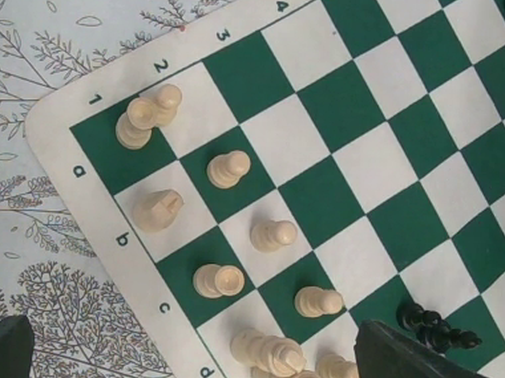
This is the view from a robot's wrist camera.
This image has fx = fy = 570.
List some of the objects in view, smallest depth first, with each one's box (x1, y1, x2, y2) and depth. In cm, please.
1. beige chess piece: [230, 329, 307, 377]; 23.7 cm
2. beige chess piece: [132, 190, 183, 232]; 24.3 cm
3. beige chess piece: [153, 85, 183, 127]; 25.1 cm
4. beige chess piece: [116, 97, 159, 150]; 25.8 cm
5. beige chess piece: [193, 264, 246, 298]; 25.9 cm
6. beige chess piece: [207, 150, 251, 190]; 26.7 cm
7. beige chess piece: [250, 220, 298, 253]; 27.2 cm
8. beige chess piece: [295, 286, 344, 317]; 28.1 cm
9. black chess piece: [451, 329, 482, 350]; 29.0 cm
10. black chess piece: [396, 301, 441, 333]; 30.4 cm

